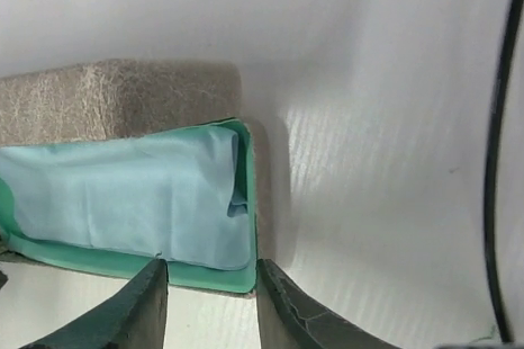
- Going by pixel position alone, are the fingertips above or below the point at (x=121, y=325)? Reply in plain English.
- The fingertips appear above the point at (x=121, y=325) in the camera image.
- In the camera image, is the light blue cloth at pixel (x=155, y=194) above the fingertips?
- Yes.
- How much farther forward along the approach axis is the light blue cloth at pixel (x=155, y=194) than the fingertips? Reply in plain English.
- 4.8 centimetres or so.
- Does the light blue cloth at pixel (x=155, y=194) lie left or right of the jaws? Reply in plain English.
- Left.
